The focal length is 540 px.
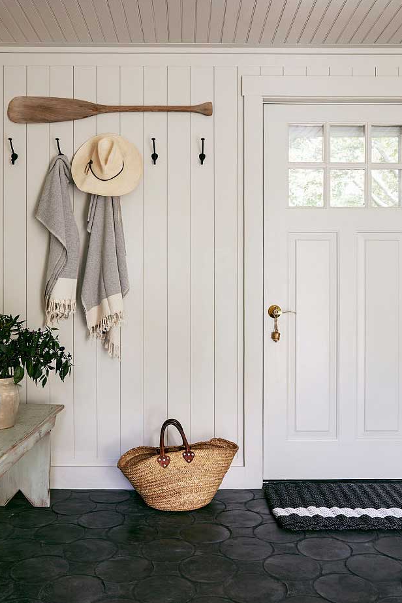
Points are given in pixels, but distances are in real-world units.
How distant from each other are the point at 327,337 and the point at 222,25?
163 centimetres

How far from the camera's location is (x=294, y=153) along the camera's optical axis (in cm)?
289

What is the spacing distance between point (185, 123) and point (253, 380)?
137cm

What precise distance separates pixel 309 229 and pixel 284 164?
0.37 metres

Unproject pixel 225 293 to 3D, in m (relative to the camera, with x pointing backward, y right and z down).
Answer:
(-2.81, 0.13, -0.04)

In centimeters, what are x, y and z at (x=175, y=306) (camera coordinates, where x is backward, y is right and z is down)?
(-280, -13, 2)

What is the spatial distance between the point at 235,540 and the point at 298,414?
0.87m

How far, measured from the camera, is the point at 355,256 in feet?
9.43

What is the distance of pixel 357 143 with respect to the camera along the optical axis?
114 inches

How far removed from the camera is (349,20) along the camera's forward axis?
99.0 inches

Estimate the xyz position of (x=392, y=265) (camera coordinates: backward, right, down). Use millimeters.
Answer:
(-2888, 1018, -189)

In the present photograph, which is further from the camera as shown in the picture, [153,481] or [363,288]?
[363,288]

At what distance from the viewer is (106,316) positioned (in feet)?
8.74

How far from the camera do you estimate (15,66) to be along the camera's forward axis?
2.77 meters

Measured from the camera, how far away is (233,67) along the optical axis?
2.79m

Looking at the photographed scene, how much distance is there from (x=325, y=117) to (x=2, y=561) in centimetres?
252

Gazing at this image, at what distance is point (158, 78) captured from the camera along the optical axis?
9.12ft

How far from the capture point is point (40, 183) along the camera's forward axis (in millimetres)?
2775

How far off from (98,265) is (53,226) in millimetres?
287
